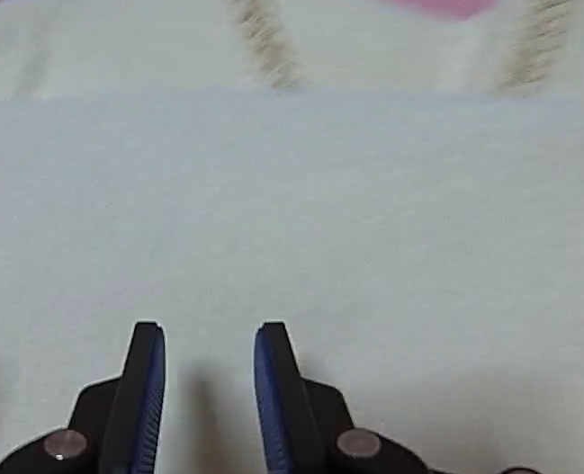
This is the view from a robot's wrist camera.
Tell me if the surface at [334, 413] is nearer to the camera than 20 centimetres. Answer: yes
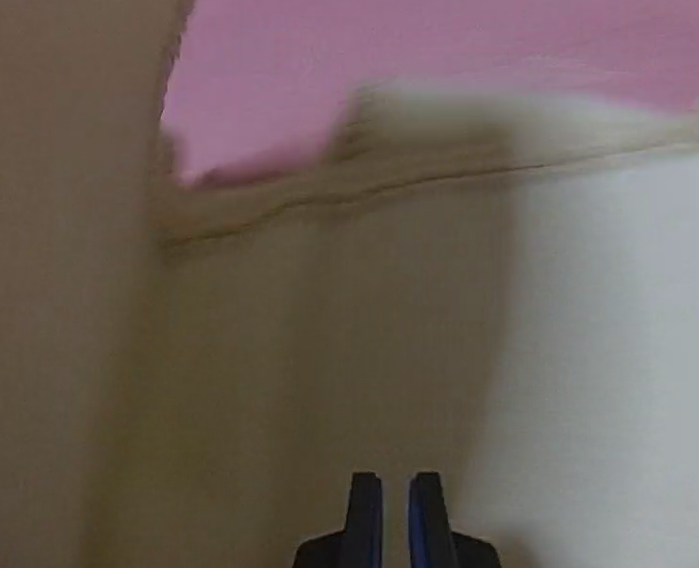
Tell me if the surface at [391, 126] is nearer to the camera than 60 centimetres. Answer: yes
